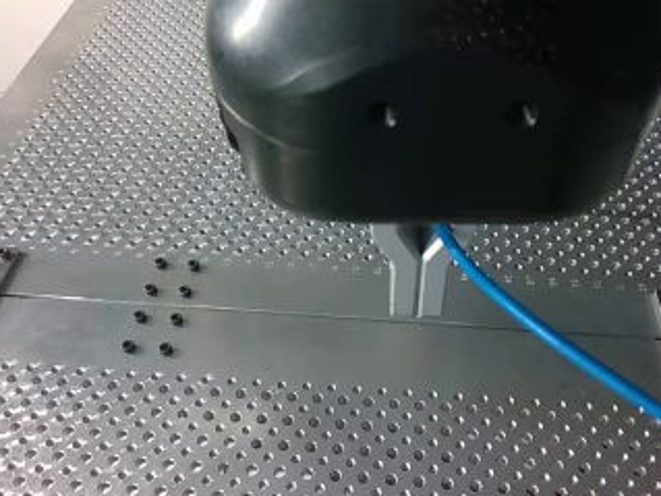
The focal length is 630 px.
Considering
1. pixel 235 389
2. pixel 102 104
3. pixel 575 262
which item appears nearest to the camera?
pixel 235 389

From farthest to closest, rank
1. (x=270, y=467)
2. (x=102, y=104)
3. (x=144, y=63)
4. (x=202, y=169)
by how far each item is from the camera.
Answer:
(x=144, y=63)
(x=102, y=104)
(x=202, y=169)
(x=270, y=467)

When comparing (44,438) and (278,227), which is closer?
(44,438)

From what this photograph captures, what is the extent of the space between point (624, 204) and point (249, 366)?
1.336 ft

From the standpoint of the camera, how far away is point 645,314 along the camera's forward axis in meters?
0.53

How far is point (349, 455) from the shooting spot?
1.497 ft

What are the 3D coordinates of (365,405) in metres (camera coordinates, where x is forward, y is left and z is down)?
(0.488, -0.027, 0.123)

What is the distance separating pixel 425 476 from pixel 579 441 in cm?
12.2

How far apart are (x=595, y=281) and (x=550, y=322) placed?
6.9cm

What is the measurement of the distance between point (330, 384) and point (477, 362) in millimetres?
122

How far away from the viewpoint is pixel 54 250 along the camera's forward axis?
603mm

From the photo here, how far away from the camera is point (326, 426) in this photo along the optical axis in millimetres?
472

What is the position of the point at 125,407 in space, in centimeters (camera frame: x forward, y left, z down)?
(48.9, 15.6, 12.2)

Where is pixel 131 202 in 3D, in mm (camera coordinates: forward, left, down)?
(644, 197, -45)

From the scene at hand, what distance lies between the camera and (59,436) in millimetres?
475

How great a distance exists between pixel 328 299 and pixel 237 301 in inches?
3.13

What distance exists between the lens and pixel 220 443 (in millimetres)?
467

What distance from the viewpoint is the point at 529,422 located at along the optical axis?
469mm

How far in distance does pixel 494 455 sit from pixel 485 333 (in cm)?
10.9

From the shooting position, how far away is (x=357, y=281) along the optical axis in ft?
1.86

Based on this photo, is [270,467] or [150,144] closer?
[270,467]

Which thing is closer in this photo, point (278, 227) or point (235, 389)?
point (235, 389)

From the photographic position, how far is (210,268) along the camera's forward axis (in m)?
0.58
